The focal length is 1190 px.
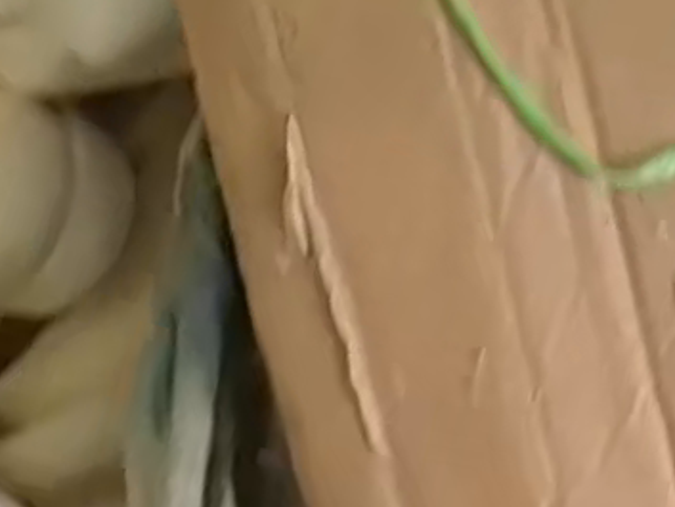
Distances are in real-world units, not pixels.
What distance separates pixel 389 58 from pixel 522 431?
0.122m

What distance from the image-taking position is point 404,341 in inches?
14.35

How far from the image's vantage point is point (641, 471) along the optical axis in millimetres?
369

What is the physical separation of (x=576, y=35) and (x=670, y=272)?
0.259 ft

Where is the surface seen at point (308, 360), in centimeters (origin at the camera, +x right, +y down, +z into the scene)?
(-0.8, 3.3, 37.1)

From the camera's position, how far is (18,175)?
1.711 feet

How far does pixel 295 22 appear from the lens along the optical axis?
0.358 meters

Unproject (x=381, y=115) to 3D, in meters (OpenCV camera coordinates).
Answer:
(0.014, -0.041, 0.359)

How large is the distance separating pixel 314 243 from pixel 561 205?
76 mm

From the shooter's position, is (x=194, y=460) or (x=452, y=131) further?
(x=194, y=460)

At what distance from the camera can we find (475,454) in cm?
36.8

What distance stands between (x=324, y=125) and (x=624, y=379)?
0.400 feet

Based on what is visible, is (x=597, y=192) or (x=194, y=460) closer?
(x=597, y=192)

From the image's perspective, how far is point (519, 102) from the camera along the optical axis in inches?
13.96

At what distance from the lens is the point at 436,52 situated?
0.353m

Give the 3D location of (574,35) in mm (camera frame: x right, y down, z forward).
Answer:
(72, -66, 354)

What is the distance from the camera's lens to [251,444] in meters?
0.434

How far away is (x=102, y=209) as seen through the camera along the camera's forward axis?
0.561 metres

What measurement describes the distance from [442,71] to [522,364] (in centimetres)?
9.3

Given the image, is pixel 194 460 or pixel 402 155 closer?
pixel 402 155

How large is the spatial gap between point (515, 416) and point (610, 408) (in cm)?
3.0
